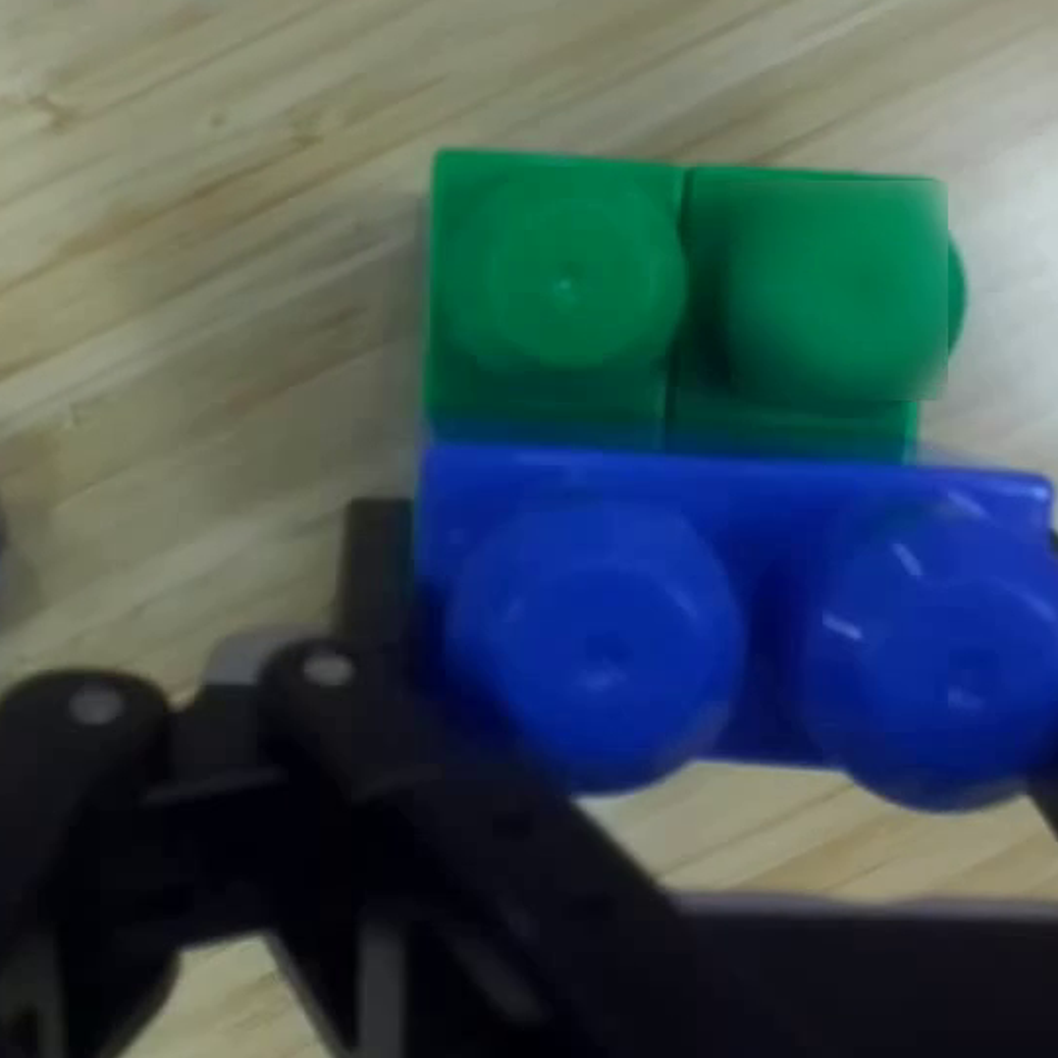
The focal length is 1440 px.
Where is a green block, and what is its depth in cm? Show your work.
Position in the image: (554, 228)
Edges: (429, 291), (684, 307)
Size in pixels = √((684 − 429)² + (307 − 291)²) = 256 px
Real size ≈ 2.9 cm
Distance = focal length × real size / size in pixels = 1440 × 2.9 / 256 = 16.3 cm
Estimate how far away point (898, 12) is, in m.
0.250
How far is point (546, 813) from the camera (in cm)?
9.6
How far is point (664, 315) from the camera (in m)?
0.163
